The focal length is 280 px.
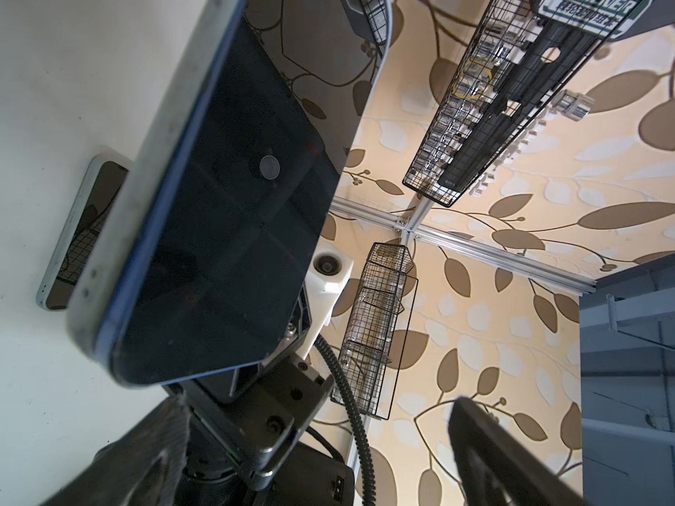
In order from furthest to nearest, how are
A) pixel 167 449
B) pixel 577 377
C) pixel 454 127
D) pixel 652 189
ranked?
pixel 577 377 > pixel 652 189 > pixel 454 127 > pixel 167 449

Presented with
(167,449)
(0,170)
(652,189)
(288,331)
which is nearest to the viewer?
(167,449)

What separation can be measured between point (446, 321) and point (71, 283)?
79.3 centimetres

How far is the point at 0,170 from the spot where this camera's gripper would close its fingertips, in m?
0.282

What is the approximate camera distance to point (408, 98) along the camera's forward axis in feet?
1.774

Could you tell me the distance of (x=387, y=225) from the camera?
88.5 cm

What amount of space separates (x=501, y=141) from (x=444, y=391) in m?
0.593

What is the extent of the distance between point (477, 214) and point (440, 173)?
0.382 meters

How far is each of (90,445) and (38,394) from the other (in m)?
0.147

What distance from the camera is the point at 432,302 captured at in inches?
32.18

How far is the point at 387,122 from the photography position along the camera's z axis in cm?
60.0

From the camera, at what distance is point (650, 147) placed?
49.5 centimetres

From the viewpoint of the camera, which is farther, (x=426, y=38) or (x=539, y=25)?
(x=426, y=38)

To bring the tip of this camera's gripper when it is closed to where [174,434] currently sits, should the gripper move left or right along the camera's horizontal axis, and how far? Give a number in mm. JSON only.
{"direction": "left", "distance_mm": 44}

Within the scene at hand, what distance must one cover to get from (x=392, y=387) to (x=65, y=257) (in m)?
0.692

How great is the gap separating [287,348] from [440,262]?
78.4 cm

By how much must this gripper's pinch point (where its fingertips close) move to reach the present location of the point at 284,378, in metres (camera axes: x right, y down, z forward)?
(-0.021, 0.012, 0.052)

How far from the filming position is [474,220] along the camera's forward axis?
0.790 metres

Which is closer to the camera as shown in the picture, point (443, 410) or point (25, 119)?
point (25, 119)

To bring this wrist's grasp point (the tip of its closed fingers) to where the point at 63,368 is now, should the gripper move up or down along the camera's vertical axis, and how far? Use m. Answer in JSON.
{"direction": "down", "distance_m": 0.068}

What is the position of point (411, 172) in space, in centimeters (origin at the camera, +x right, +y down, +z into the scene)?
(11.7, -12.1, 46.1)

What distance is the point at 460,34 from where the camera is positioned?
0.432m

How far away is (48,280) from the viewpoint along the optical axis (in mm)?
242

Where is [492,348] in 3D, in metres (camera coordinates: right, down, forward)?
(0.412, 0.240, 0.790)

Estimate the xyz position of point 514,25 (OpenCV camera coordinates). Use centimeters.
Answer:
(16.6, -20.1, 27.8)

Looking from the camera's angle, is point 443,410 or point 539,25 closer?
point 539,25

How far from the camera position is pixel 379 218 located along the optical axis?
0.880m
